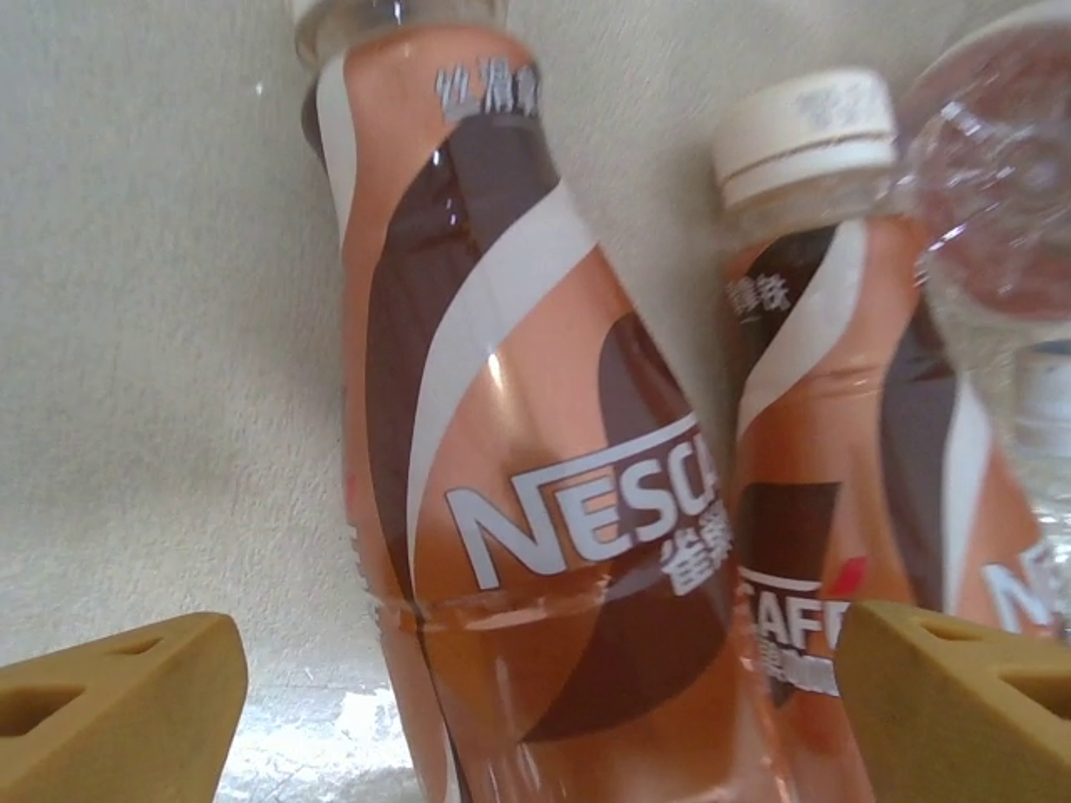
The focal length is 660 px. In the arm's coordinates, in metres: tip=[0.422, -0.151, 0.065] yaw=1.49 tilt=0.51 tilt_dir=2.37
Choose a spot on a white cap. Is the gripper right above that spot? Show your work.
White cap: pixel (824, 124)
Where the gripper would land: (534, 635)
Error right in the image ≈ 0.057 m
Error up in the image ≈ 0.081 m
Image right, in the arm's axes = (cos(yaw), sin(yaw)) = (cos(1.49), sin(1.49)) = (0.081, 0.997)
Image up, in the arm's axes = (-sin(yaw), cos(yaw)) = (-0.997, 0.081)
Move = error right × image right + error up × image up = 0.057 × (0.081, 0.997) + 0.081 × (-0.997, 0.081) = (-0.076, 0.063) m
Target = tip + move = (0.422, -0.151) + (-0.076, 0.063) = (0.346, -0.088) m
Length of the move = √((-0.076)² + 0.063²) = 0.099 m
Lined up (within 0.02 m)? 0.099 ≥ 0.02, so no
